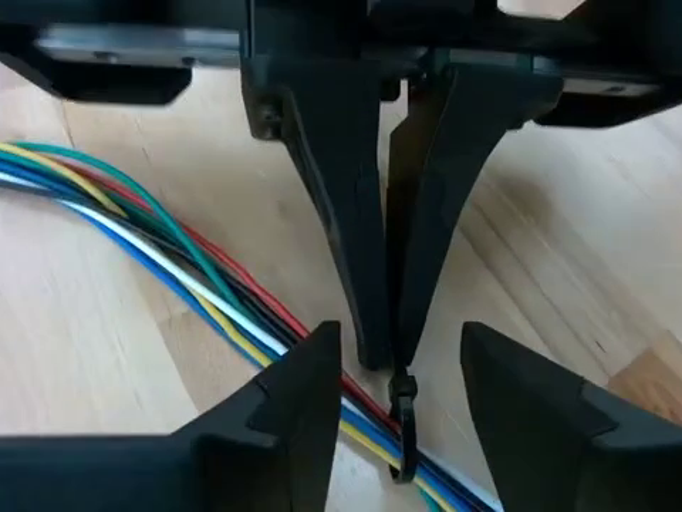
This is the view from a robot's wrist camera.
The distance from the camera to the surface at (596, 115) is 15.5 centimeters.
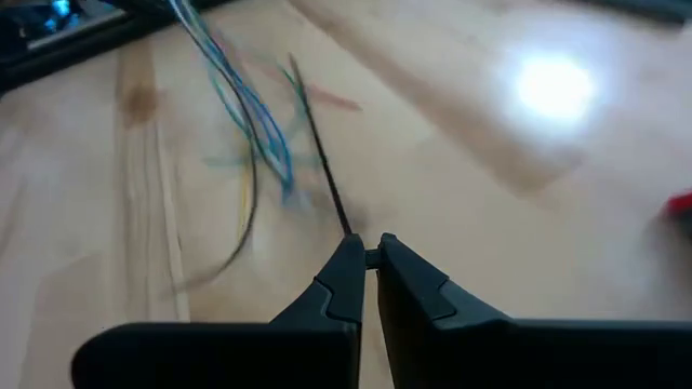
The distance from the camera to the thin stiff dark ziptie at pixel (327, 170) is 23.0 centimeters.
